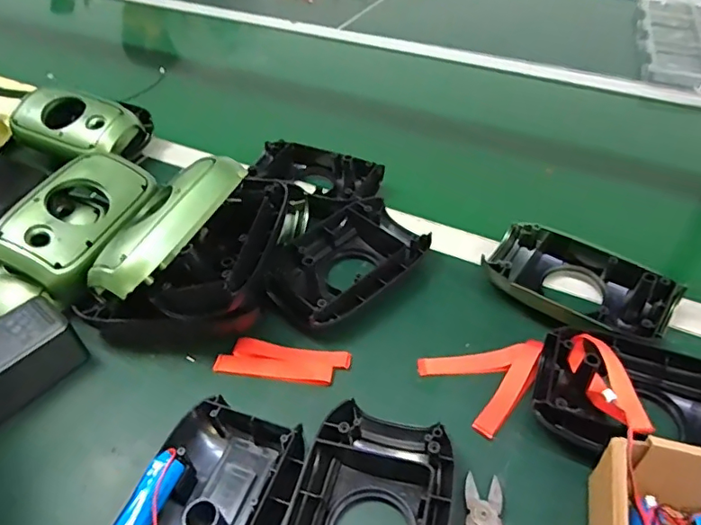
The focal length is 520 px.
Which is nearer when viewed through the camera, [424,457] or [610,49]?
[424,457]

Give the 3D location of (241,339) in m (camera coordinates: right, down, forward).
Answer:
(-0.095, 0.067, 0.454)

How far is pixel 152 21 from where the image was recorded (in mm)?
1699

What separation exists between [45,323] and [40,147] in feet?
1.090

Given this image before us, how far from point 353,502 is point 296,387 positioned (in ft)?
0.355

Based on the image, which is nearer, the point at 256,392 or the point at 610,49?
the point at 256,392

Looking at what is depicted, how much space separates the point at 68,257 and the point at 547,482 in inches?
16.68

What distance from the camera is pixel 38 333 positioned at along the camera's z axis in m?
0.414

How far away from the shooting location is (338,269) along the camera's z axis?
51.9 centimetres

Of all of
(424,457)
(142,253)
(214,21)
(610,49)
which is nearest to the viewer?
(424,457)

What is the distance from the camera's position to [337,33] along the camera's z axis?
36.39 inches

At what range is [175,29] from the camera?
1.322m

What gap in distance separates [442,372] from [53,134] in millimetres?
529

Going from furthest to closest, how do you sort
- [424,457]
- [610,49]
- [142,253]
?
[610,49]
[142,253]
[424,457]

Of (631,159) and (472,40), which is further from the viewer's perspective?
(472,40)

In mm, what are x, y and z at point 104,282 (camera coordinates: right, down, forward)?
(-192, 16, 408)

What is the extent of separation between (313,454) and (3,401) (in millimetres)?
248

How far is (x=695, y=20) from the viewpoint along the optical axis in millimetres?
922

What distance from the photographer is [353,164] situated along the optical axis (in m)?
0.569

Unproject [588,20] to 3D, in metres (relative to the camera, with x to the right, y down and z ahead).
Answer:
(0.478, -0.486, 1.048)

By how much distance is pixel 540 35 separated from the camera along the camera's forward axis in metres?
1.084

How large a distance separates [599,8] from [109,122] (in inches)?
37.22

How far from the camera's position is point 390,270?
18.96 inches
